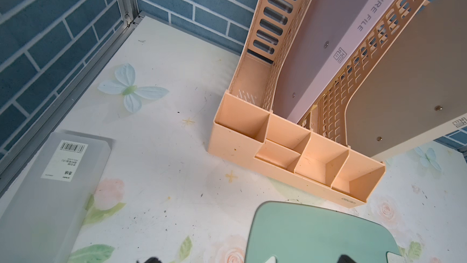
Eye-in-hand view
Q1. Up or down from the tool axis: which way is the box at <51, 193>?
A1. down

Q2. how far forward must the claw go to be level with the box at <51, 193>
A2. 0.128 m

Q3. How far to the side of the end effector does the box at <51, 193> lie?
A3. 0.256 m to the left

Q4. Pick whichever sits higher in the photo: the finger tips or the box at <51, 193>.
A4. the box at <51, 193>

